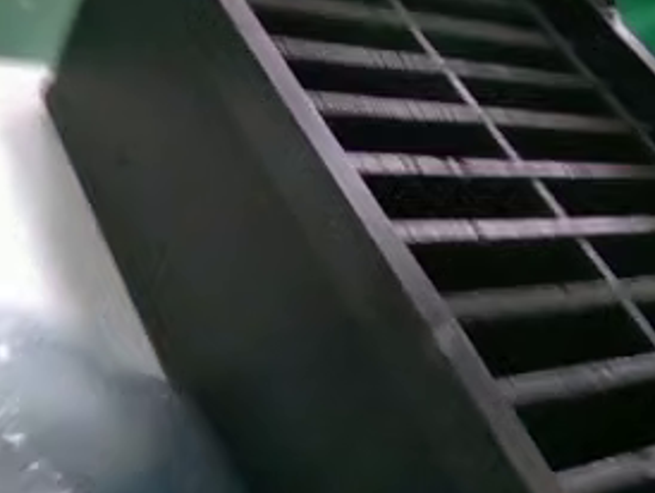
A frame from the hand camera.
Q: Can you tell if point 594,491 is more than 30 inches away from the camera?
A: No.
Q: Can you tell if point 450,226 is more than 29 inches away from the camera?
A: No.
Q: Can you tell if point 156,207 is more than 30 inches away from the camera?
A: No.
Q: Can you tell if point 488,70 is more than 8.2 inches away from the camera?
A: Yes.
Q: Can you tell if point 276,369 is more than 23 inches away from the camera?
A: No.
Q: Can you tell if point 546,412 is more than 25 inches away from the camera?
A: No.
